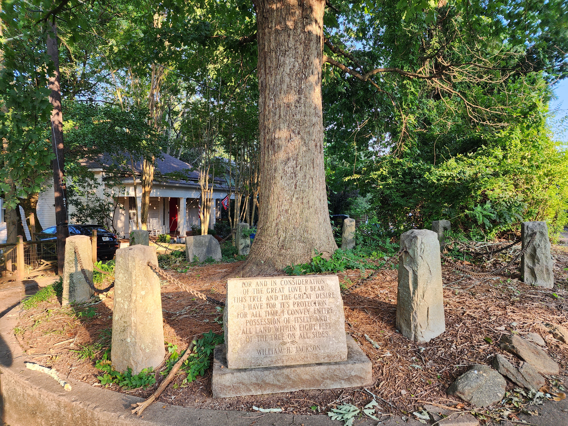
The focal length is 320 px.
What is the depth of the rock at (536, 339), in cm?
355.7
